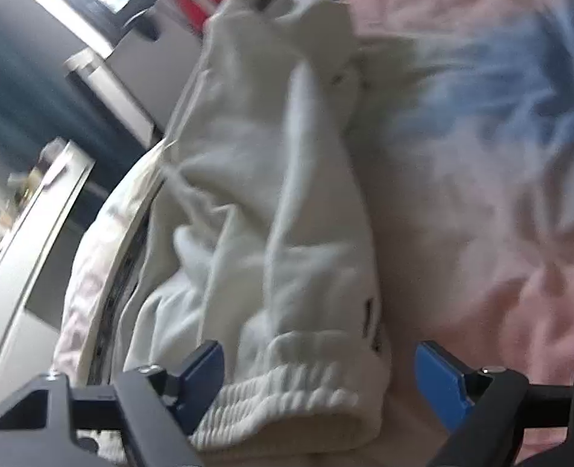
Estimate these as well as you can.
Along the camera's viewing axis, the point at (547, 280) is 0.193 meters out.
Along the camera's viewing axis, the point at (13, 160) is 1.995 meters out.
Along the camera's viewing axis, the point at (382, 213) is 0.297 meters out.
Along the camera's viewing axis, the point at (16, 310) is 1.300 meters out.
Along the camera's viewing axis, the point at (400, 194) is 0.295 meters out.
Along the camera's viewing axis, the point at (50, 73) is 1.785 meters out.
